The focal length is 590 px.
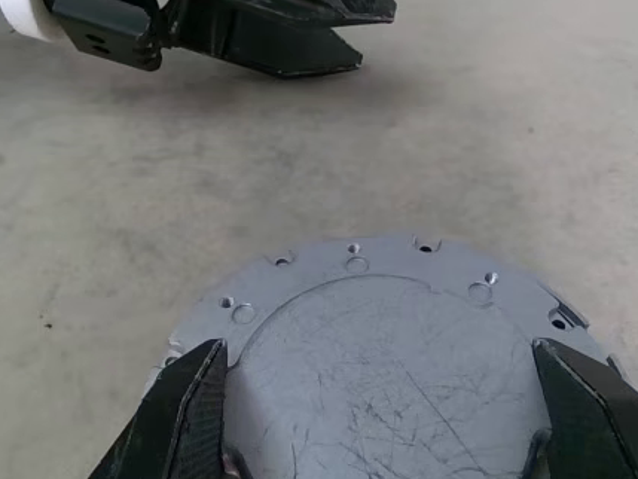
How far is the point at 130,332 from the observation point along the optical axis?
0.15 meters

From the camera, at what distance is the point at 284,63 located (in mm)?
209

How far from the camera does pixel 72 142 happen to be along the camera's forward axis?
0.20m

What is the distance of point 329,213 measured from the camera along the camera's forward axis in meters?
0.18

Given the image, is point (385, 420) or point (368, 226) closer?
point (385, 420)

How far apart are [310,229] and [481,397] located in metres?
0.09

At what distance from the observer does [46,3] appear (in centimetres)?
16.6

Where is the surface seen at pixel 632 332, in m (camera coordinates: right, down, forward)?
(0.078, 0.023, 0.145)

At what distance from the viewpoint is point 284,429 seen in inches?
3.82

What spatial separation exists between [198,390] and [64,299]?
9.0 centimetres

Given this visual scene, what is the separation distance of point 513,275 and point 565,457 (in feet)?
0.14

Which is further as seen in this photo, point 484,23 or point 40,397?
point 484,23

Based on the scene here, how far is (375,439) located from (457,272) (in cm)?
4.1

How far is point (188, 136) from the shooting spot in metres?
0.20

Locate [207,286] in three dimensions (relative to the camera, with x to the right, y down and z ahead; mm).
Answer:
(-31, 13, 162)

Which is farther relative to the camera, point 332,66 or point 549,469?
point 332,66

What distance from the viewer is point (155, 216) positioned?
181mm

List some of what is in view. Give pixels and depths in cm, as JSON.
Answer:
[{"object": "motor housing", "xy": [382, 423], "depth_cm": 9.7}]
